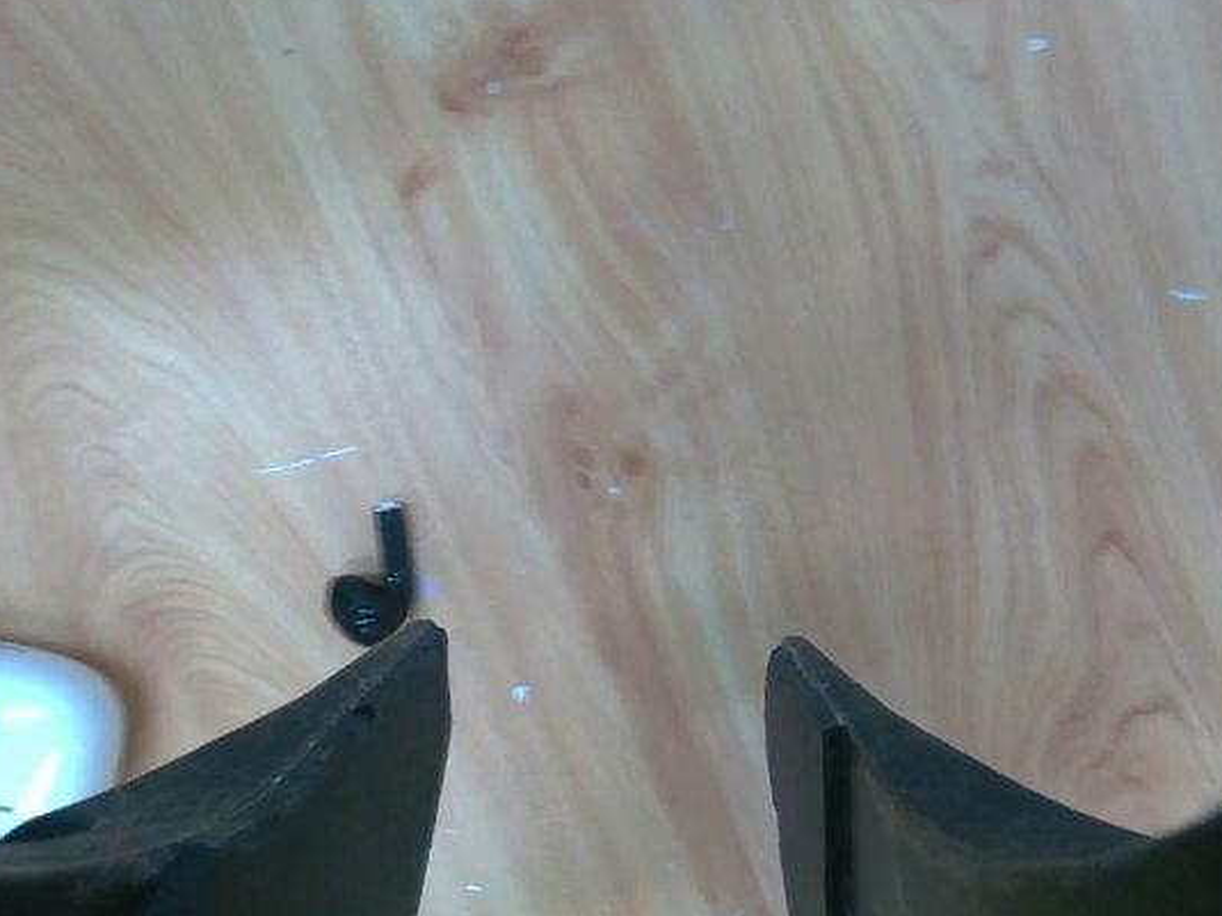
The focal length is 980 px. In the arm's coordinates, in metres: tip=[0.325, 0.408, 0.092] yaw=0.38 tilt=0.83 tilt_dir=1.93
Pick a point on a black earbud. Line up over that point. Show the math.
Black earbud: at (366, 601)
Where the gripper would land: (613, 593)
Error right in the image: about -0.055 m
Error up in the image: about -0.001 m
Image right, in the arm's axes = (cos(yaw), sin(yaw)) = (cos(0.38), sin(0.38)) = (0.929, 0.371)
Image up, in the arm's axes = (-sin(yaw), cos(yaw)) = (-0.371, 0.929)
Move = error right * image right + error up * image up = -0.055 * (0.929, 0.371) + (-0.001) * (-0.371, 0.929) = (-0.051, -0.021) m
New position = tip + move = (0.325, 0.408) + (-0.051, -0.021) = (0.274, 0.387) m
Length of the move = sqrt((-0.051)^2 + (-0.021)^2) = 0.055 m
Lined up before moving (within 0.02 m)? 0.055 >= 0.02, so no
